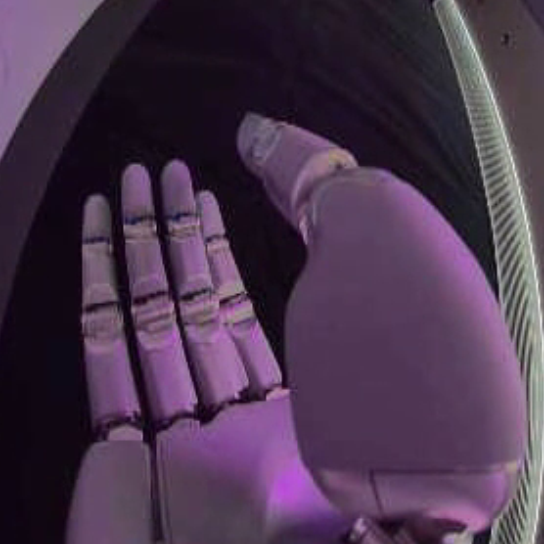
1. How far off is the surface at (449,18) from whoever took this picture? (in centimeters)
146.6
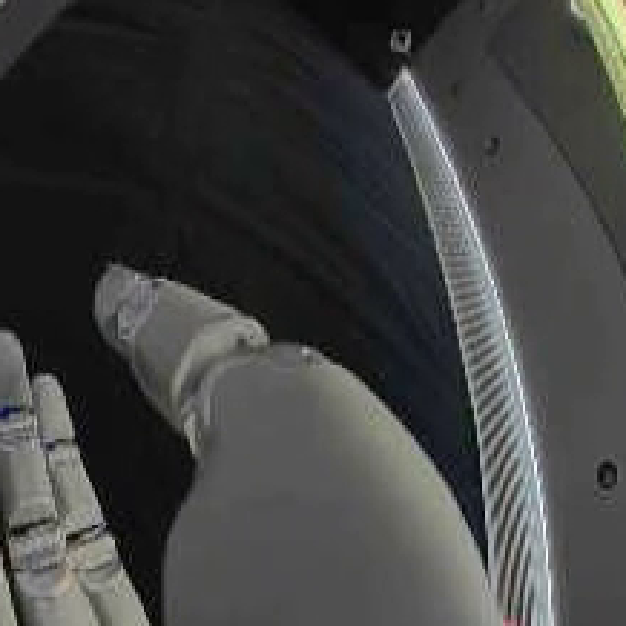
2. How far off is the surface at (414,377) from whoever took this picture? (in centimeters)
113.8
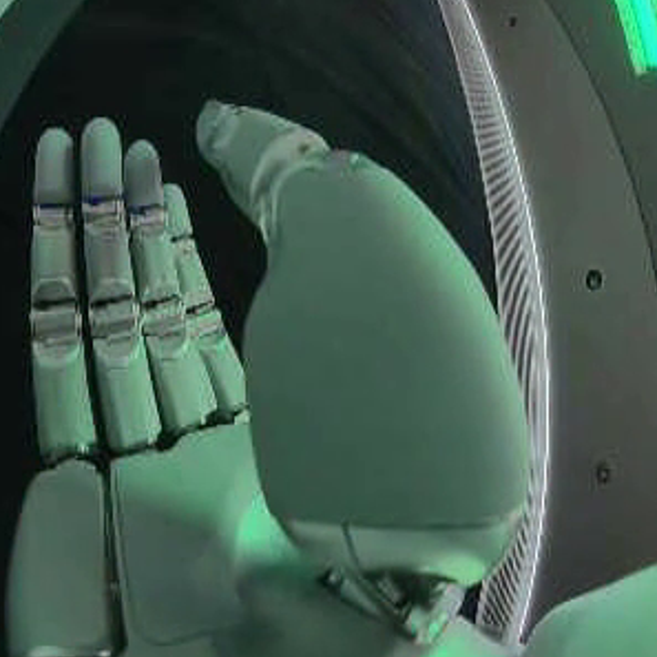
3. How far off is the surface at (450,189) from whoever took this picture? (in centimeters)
106.1
